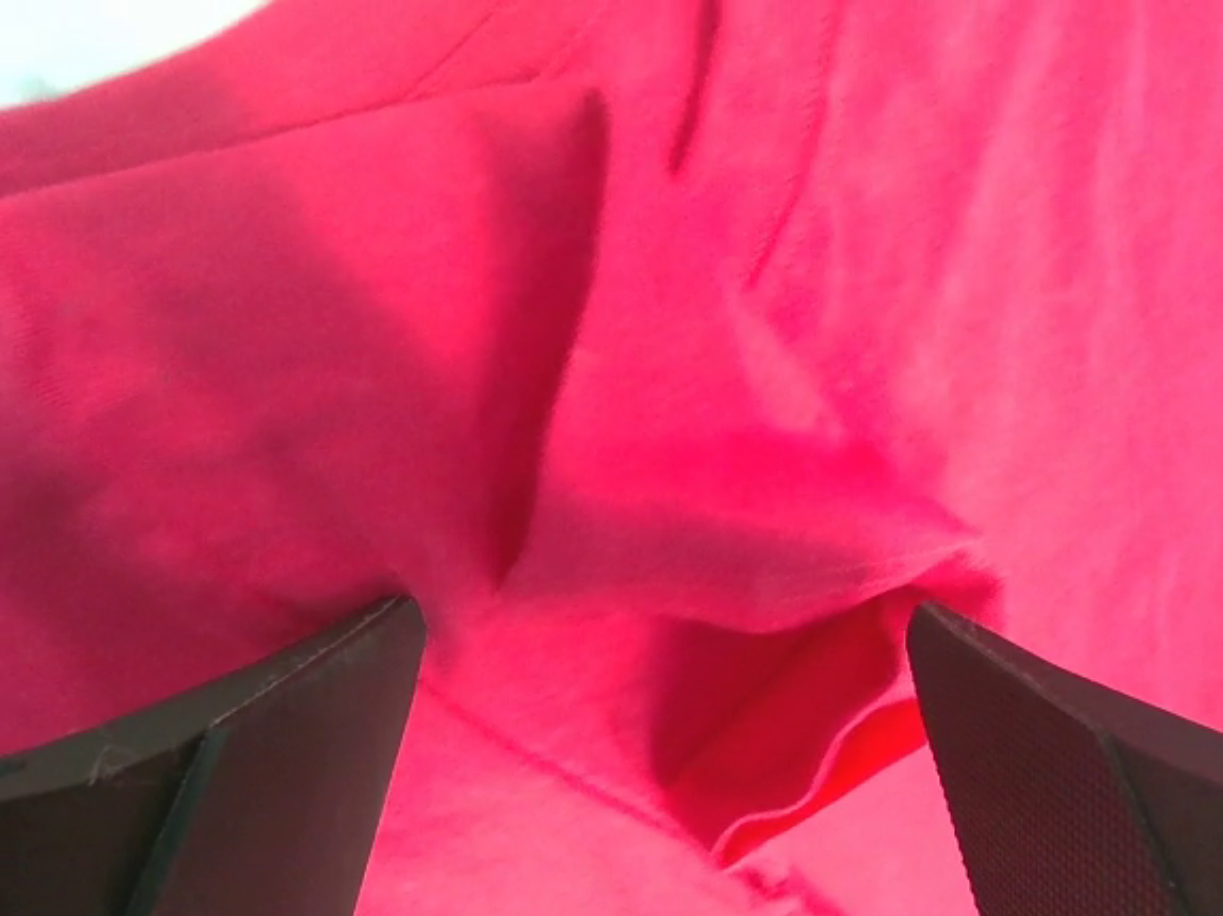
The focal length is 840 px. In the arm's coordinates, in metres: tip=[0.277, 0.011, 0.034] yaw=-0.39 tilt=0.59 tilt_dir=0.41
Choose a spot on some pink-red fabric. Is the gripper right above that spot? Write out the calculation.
Pink-red fabric: pixel (674, 339)
Spot straight below the gripper: (625, 579)
Error right in the image ≈ 0.012 m
Error up in the image ≈ 0.045 m
Image right, in the arm's axes = (cos(yaw), sin(yaw)) = (cos(-0.39), sin(-0.39)) = (0.925, -0.380)
Image up, in the arm's axes = (-sin(yaw), cos(yaw)) = (0.380, 0.925)
Move = error right × image right + error up × image up = 0.012 × (0.925, -0.380) + 0.045 × (0.380, 0.925) = (0.028, 0.037) m
New position = tip + move = (0.277, 0.011) + (0.028, 0.037) = (0.305, 0.048) m
Distance to move = √(0.028² + 0.037²) = 0.046 m
Lined up (within 0.02 m)? 0.046 ≥ 0.02, so no
